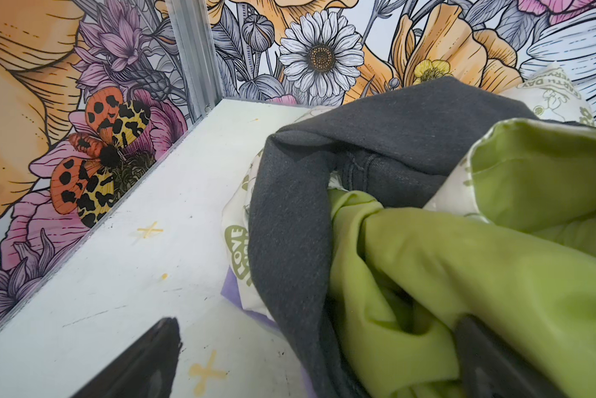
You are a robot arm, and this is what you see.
<question>Measure how far the dark grey garment at <395, 139> is from the gripper's fingertips. Reply in plain English.</question>
<answer>The gap is 11.5 cm.</answer>
